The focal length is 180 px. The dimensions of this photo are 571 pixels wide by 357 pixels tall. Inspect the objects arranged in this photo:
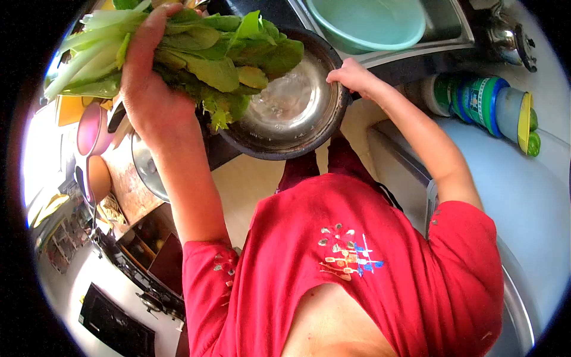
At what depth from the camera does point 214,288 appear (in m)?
0.171

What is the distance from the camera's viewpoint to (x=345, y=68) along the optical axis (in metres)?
0.280

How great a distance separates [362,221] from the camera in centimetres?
21.3

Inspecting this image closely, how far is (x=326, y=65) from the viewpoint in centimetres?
32.7

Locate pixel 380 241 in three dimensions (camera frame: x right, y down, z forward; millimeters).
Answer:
(83, 67, 184)

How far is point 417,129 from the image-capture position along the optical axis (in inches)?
9.67

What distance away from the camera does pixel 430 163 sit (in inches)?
9.76

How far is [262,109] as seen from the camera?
40.0 cm

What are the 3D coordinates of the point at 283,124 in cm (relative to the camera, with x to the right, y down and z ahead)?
(-5.1, -13.5, 40.9)

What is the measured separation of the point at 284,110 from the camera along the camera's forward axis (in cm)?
40.7

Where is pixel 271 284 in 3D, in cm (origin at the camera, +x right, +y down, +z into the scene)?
(-3.8, 11.1, 17.5)

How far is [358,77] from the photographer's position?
10.77 inches
